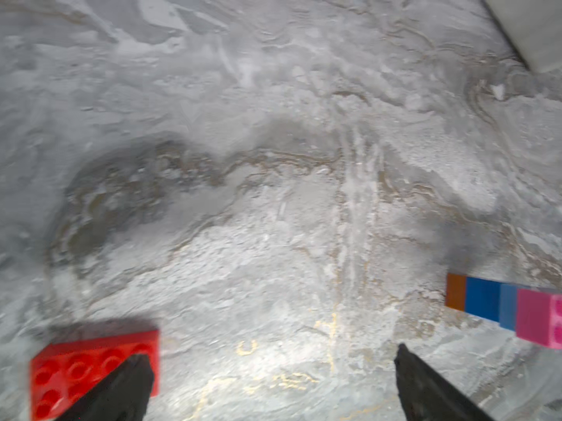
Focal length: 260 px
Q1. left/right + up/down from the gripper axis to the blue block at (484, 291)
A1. Right by 0.183 m, down by 0.066 m

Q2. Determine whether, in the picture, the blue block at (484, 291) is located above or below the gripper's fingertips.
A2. Above

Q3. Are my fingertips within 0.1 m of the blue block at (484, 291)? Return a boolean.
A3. False

